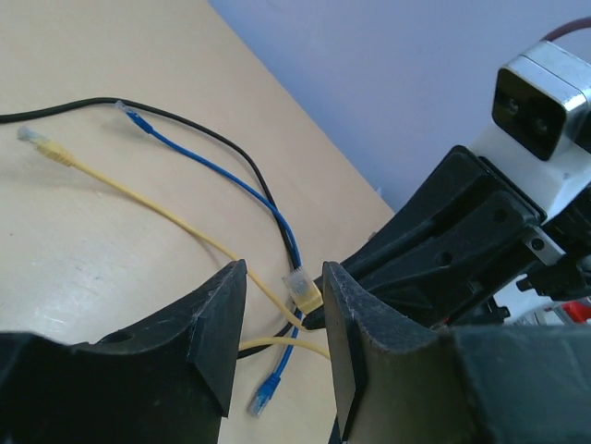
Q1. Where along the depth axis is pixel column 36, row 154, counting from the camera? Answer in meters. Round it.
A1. 0.31 m

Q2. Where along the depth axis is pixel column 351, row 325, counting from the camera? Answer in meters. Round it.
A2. 0.08 m

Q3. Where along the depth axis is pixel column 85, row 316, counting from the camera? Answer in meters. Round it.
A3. 0.28 m

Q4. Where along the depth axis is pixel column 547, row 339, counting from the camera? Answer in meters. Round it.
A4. 0.03 m

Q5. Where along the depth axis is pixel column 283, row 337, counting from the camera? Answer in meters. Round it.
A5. 0.38 m

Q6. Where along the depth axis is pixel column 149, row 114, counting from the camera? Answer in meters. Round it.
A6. 0.42 m

